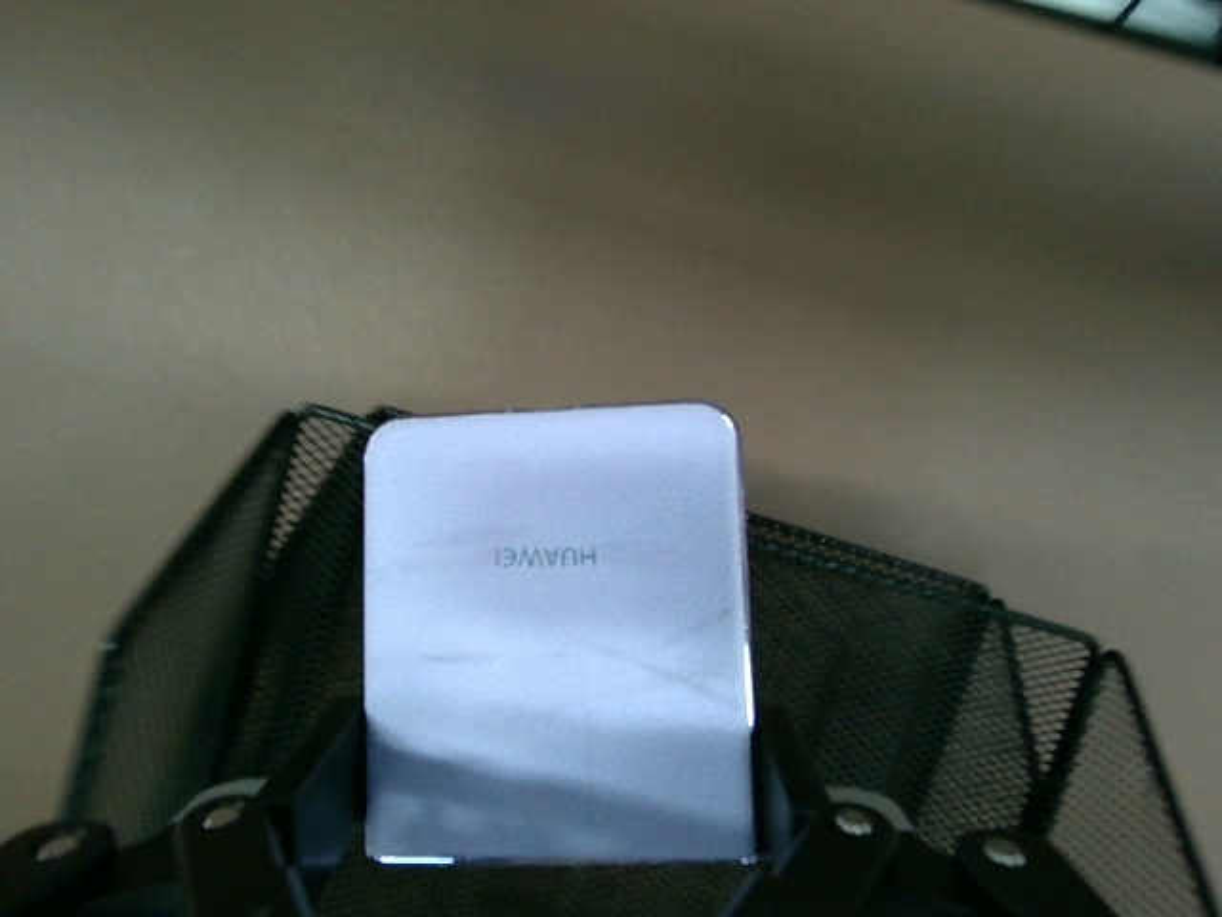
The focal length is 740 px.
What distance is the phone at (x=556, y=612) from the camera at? That's 13.8 cm.
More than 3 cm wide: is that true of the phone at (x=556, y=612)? Yes.
